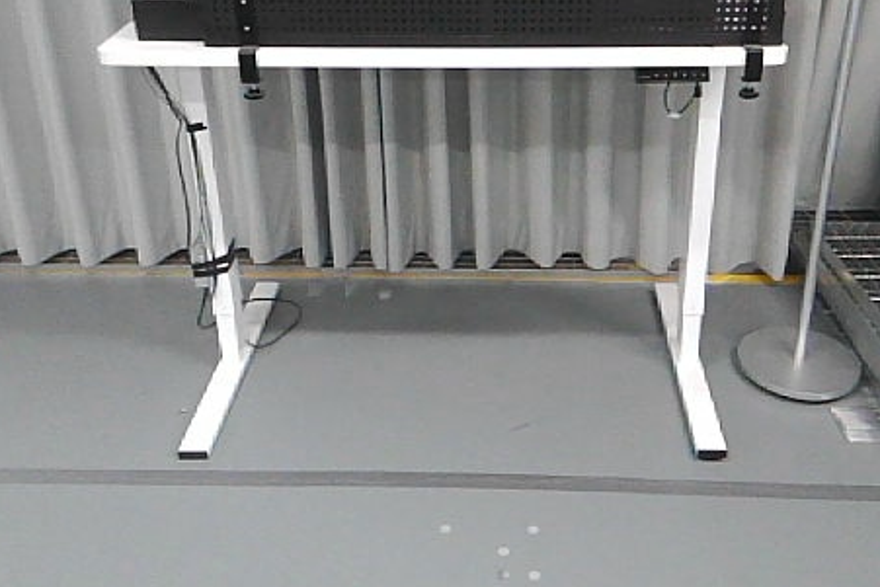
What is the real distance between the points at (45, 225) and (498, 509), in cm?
157.5
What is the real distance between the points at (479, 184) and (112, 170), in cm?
101.8
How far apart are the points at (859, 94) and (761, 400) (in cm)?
90.3
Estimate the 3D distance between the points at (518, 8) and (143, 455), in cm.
120.7
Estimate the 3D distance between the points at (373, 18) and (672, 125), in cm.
104.1
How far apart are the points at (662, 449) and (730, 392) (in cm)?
26.0
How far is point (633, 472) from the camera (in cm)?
196.7
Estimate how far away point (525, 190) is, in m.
2.51
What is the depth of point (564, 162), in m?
2.54
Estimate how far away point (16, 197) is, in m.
2.62
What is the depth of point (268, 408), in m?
2.17
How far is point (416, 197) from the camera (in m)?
2.56
